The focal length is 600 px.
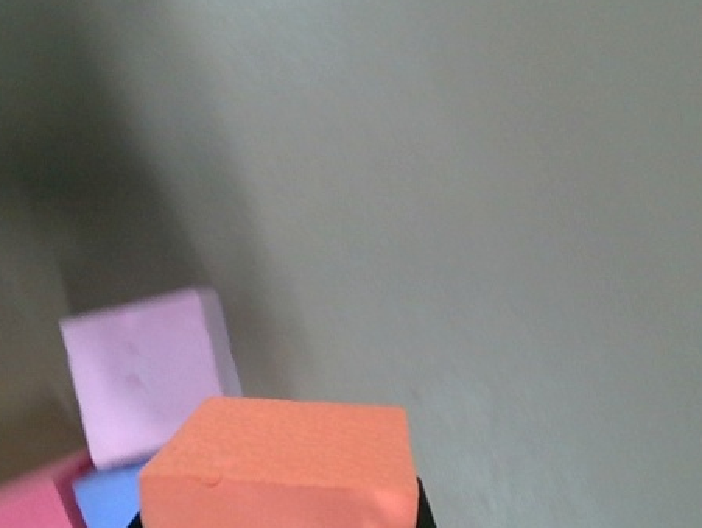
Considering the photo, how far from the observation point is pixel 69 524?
240mm

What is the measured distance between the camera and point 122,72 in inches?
12.32

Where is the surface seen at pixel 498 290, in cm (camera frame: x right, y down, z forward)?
(7.7, 1.4, 32.0)

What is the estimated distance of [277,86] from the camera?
0.318 metres

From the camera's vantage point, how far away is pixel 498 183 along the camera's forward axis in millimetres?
324

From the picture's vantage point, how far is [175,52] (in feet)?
1.035

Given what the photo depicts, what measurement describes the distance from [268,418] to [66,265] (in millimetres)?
194

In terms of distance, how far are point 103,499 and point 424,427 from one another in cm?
15.8

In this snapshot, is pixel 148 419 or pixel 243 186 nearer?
pixel 148 419

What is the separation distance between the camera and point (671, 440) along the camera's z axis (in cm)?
32.1

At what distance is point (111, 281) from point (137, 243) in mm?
24

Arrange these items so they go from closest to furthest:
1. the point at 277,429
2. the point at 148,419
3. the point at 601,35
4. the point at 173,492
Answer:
1. the point at 173,492
2. the point at 277,429
3. the point at 148,419
4. the point at 601,35

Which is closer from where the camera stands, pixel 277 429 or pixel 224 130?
pixel 277 429

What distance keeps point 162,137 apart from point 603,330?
0.831 ft

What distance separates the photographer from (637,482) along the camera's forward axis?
319 millimetres

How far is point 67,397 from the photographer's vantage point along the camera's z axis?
0.302 meters

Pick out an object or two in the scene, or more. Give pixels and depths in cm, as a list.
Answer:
- cube (280, 522): 12.3 cm

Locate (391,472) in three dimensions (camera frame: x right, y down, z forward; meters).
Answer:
(0.009, 0.046, 0.131)
